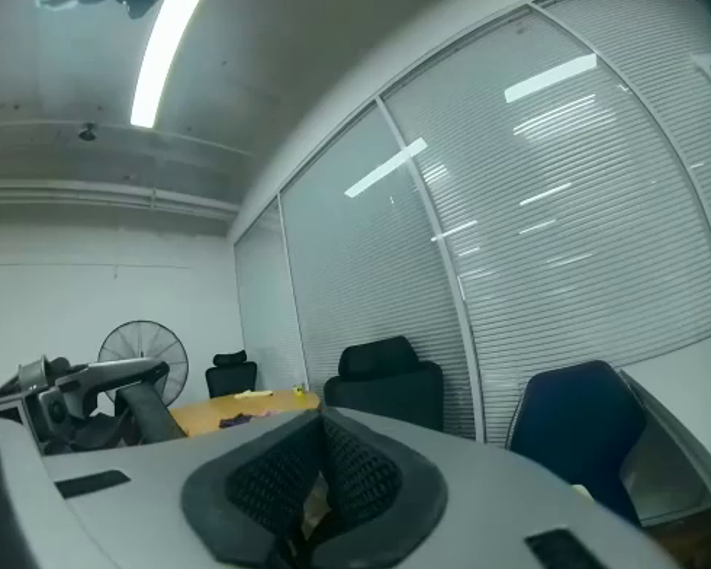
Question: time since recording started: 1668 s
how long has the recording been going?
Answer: 1668 s

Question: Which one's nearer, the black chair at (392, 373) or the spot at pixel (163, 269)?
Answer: black chair at (392, 373)

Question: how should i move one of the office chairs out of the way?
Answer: hold the backrest and push gently

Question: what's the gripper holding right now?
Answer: nothing that i can see

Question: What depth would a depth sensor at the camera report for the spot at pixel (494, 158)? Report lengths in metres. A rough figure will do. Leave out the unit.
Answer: 0.80

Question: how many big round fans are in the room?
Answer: there's one round fan.

